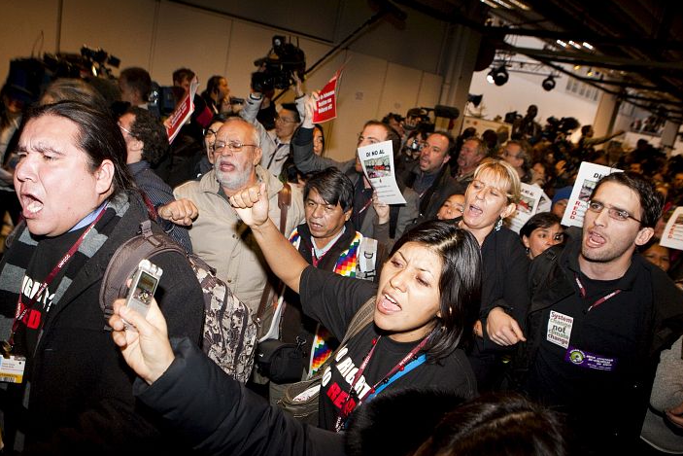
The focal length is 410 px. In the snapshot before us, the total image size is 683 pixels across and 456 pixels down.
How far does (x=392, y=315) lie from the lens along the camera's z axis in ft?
5.05

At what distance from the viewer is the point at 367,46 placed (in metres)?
10.0

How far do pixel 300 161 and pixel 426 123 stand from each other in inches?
111

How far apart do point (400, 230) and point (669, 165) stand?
437 inches

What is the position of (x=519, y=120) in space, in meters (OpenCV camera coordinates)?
(4.53, -2.76, 10.70)

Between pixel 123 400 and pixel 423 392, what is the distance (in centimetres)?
92

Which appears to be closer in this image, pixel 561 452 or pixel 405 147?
pixel 561 452

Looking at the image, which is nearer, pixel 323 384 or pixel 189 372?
pixel 189 372

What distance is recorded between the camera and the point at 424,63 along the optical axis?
11872 millimetres

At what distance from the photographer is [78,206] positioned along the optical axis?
53.4 inches

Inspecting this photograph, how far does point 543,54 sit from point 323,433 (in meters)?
12.7

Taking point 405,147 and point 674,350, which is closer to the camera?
point 674,350

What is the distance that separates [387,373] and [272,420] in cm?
62

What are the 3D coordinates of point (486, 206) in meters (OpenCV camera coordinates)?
(0.88, -0.13, 2.57)

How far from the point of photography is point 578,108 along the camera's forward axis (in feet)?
94.9

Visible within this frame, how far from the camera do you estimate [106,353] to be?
121 centimetres

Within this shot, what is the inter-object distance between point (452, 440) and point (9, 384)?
1.58 meters

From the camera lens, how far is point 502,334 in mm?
2164

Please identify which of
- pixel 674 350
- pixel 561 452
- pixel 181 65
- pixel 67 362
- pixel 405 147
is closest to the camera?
pixel 561 452

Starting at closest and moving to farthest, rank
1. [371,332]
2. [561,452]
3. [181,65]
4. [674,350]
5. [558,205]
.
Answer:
[561,452]
[371,332]
[674,350]
[558,205]
[181,65]

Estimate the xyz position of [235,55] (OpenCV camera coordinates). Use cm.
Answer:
(-197, -320, 754)

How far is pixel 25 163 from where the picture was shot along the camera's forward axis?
1313mm

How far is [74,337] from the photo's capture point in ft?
4.00
